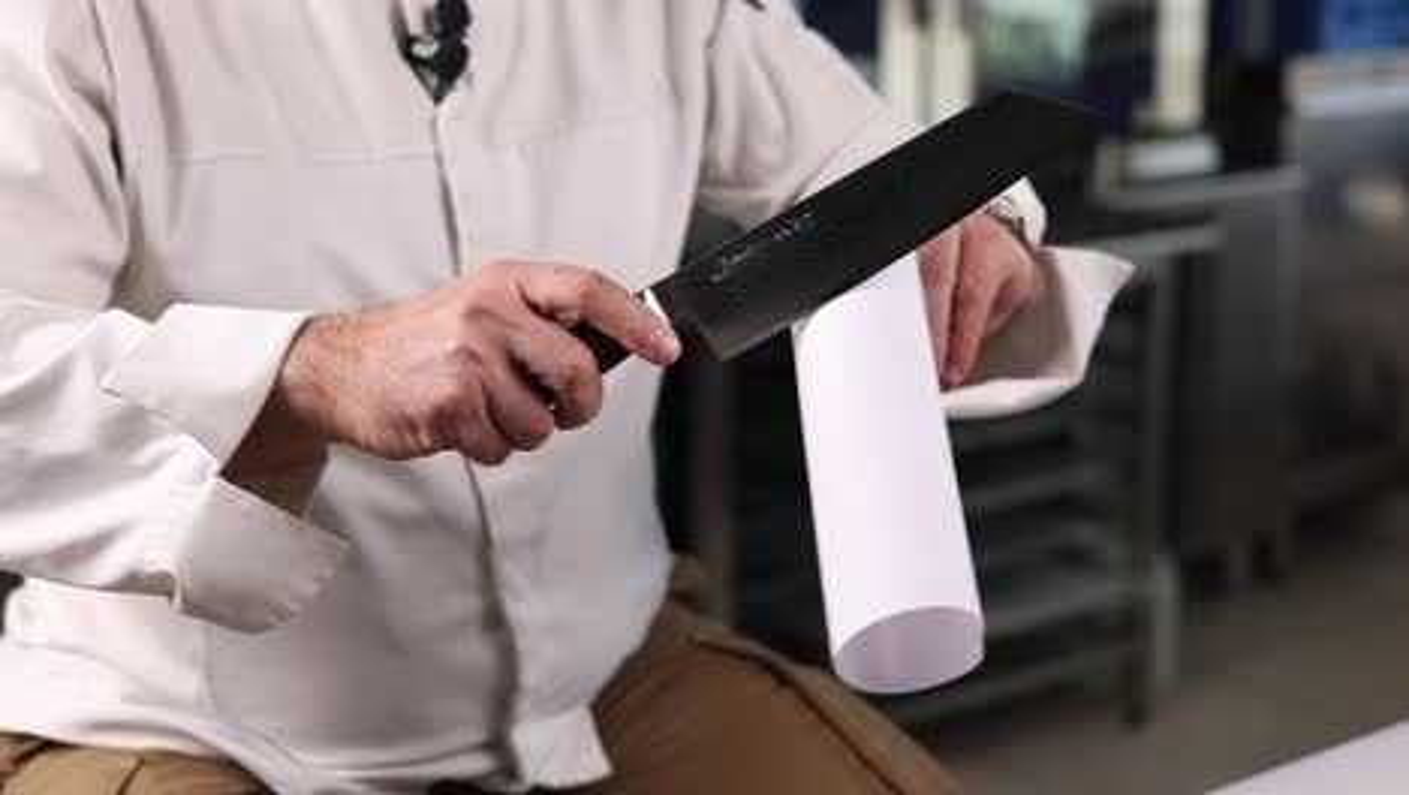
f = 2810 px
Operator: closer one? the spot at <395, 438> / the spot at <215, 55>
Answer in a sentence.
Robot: I'd say the spot at <395, 438>.
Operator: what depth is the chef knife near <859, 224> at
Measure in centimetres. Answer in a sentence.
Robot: The depth is 124.1 centimetres.
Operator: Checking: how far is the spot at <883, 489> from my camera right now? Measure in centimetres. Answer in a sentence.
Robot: Its depth is about 119.0 centimetres.
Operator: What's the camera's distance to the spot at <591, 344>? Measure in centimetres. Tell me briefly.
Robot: Roughly 118.7 centimetres.
